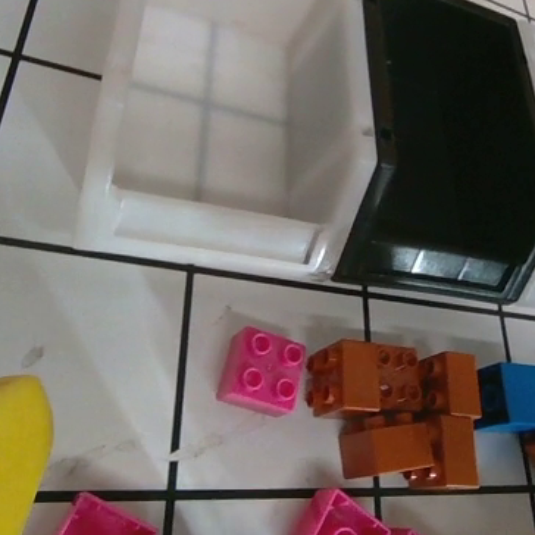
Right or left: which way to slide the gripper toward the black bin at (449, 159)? right
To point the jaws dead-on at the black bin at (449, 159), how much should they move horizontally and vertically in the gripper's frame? 3.2 inches right / 3.4 inches down
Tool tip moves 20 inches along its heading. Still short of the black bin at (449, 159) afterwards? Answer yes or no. no
